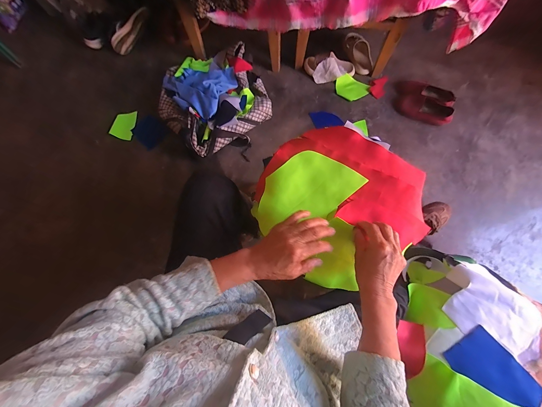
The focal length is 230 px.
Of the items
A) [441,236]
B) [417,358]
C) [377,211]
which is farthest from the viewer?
[441,236]

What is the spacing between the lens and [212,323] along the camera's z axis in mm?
368

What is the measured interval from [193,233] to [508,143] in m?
1.313

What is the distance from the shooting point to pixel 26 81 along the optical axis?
1003mm

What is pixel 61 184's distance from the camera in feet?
3.131

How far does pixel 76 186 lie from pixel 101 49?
637 millimetres

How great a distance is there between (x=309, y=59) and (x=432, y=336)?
3.630 ft

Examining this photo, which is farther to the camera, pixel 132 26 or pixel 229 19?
pixel 132 26

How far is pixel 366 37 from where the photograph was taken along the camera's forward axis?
1.043 metres

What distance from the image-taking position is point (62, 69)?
40.43 inches

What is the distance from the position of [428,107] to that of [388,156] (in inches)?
28.70

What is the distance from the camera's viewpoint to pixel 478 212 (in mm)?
917

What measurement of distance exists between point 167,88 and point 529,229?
158.0 centimetres

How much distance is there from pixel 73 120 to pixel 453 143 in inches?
63.85

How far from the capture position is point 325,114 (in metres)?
1.009

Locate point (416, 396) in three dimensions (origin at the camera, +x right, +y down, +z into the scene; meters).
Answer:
(0.315, 0.417, 0.494)

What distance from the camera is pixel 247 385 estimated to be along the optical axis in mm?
243

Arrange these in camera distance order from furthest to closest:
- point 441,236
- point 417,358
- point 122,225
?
point 122,225 > point 441,236 > point 417,358

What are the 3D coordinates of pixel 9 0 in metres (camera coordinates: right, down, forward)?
(-1.083, -0.842, 0.945)

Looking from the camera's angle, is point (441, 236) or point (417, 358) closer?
point (417, 358)

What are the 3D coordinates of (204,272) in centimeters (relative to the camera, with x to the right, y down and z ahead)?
(-10.4, 10.8, 35.8)

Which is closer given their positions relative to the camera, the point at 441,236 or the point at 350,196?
the point at 350,196

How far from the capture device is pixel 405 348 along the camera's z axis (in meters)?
0.513
